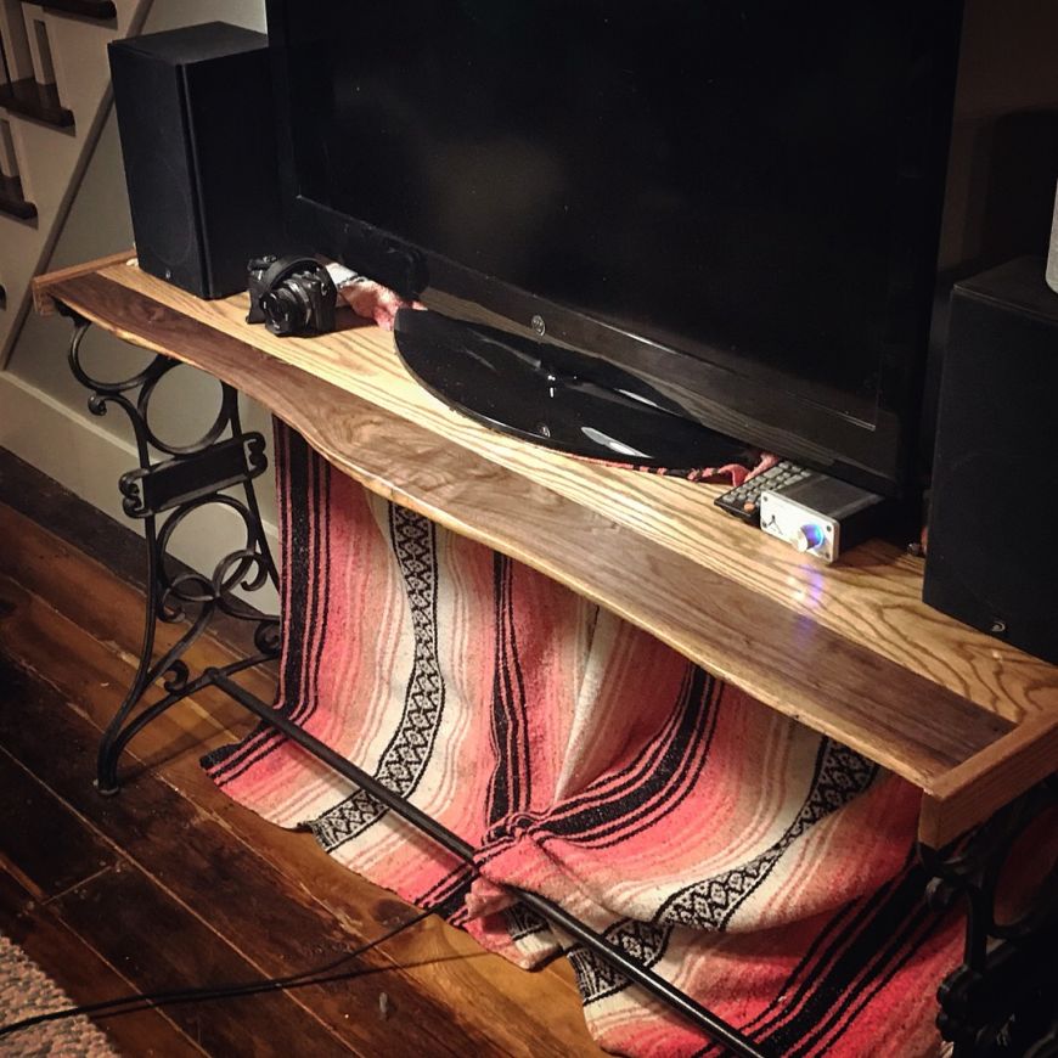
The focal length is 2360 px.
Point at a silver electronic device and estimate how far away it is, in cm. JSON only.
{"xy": [821, 516], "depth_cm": 248.9}
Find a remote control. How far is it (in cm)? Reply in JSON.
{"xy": [758, 485], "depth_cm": 258.5}
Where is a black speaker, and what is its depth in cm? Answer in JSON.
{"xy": [200, 153], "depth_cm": 300.3}
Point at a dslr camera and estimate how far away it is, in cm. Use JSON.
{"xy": [291, 296], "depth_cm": 295.2}
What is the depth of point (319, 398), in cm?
282.7
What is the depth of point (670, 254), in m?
2.604
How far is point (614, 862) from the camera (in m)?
2.924
